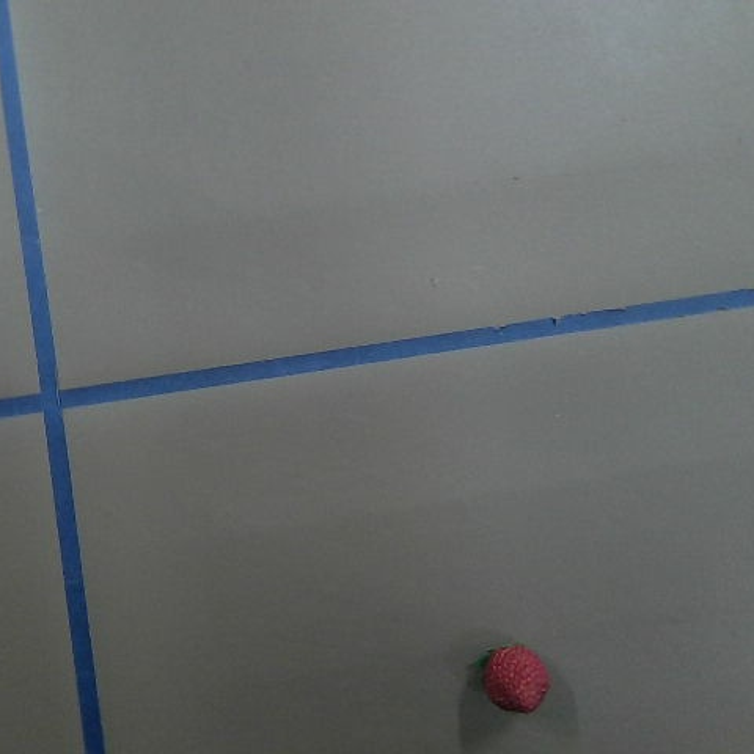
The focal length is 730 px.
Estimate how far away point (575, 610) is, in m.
0.372
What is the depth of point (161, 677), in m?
0.366
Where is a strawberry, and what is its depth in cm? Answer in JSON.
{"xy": [514, 674], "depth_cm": 34.4}
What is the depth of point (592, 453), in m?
0.379
